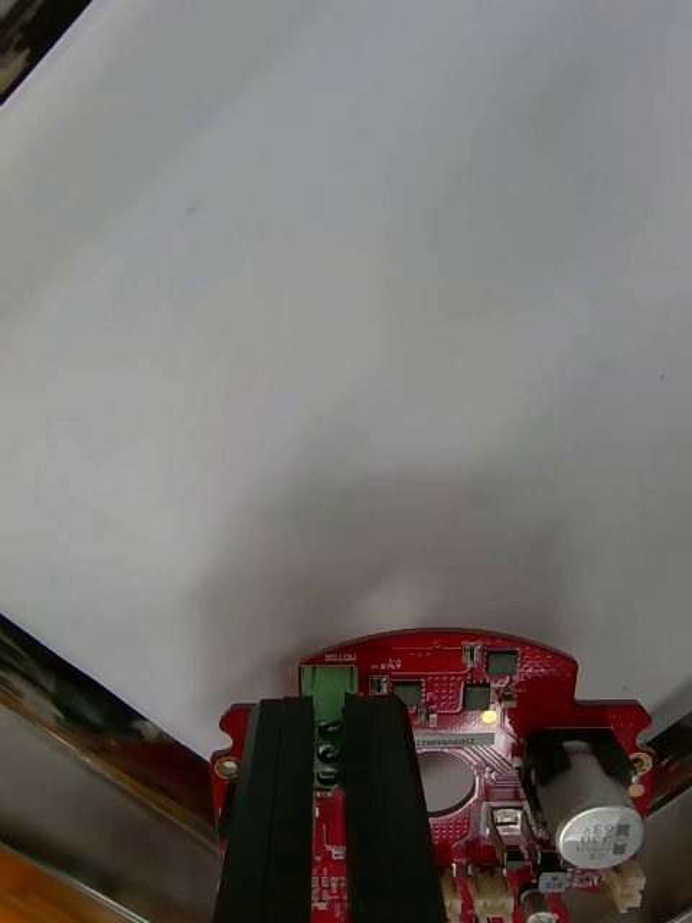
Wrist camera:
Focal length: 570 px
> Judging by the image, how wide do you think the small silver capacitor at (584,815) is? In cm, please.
1.6 cm
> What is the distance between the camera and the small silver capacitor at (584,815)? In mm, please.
102 mm
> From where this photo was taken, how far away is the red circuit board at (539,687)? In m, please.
0.118 m
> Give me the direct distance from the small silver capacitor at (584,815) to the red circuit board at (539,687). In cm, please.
2.3 cm
